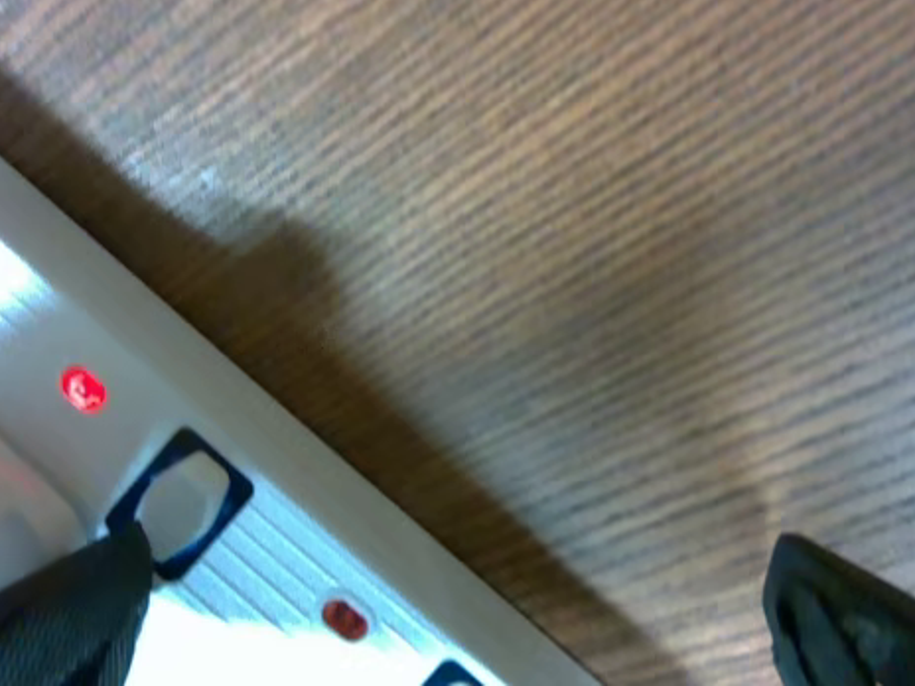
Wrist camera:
What horizontal-and-vertical displacement aligns the gripper with the switch at (186, 491)? Roughly is fine. Reply in plain English. Answer: About 0.04 meters left and 0.01 meters up.
